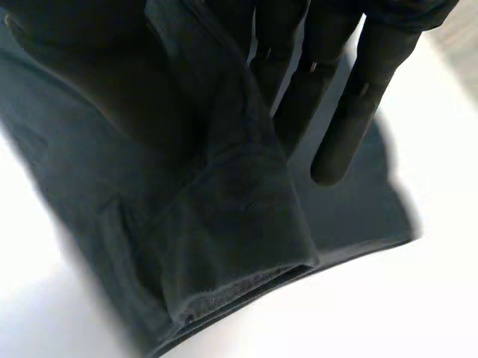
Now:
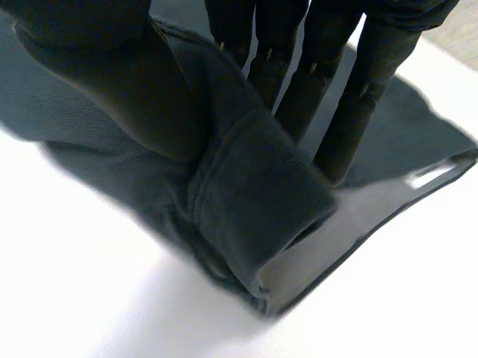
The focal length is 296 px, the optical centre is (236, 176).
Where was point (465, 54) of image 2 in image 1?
out of view
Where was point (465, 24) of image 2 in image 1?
out of view
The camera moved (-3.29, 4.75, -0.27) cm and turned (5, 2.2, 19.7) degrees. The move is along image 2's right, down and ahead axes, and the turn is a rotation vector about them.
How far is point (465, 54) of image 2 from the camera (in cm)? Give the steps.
In image 1: out of view, so can't triangulate
Estimated depth ~ 55.5 cm
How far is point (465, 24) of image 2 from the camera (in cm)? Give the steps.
In image 1: out of view, so can't triangulate
Estimated depth ~ 54.0 cm
